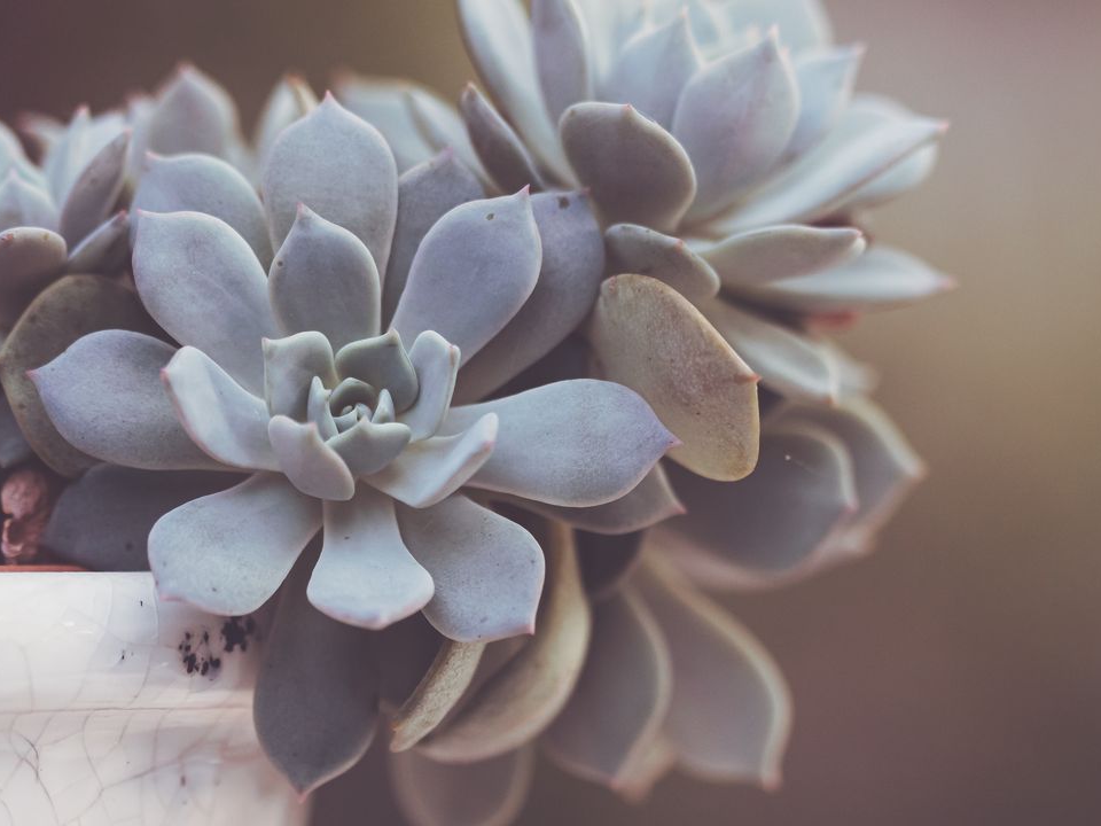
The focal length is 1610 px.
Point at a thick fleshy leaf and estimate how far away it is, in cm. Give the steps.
Position in the image: (528, 669)
Edges: (473, 760), (569, 528)
Apparent size = √((569 - 473)² + (760 - 528)²) = 251 px
Real size ≈ 3.3 cm
Depth = focal length · real size / apparent size = 1610 · 3.3 / 251 = 21.2 cm
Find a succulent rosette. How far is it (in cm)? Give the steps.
Position in the image: (349, 414)
Edges: (302, 121), (367, 743)
Apparent size = √((367 - 302)² + (743 - 121)²) = 625 px
Real size ≈ 7.8 cm
Depth = focal length · real size / apparent size = 1610 · 7.8 / 625 = 20.1 cm
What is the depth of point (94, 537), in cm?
20.2
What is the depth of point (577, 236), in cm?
20.9
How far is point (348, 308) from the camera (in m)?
0.205
